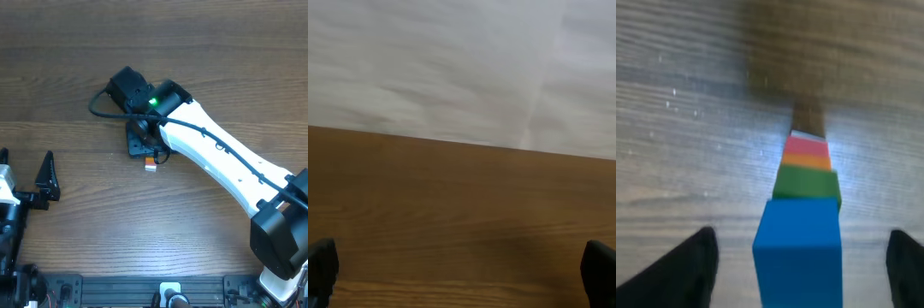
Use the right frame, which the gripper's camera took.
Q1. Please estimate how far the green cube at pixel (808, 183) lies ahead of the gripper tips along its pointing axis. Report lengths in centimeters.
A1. 3.2 centimeters.

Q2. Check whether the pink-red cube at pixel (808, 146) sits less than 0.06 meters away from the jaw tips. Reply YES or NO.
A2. NO.

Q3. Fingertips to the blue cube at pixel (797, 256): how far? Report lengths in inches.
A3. 0.4 inches.

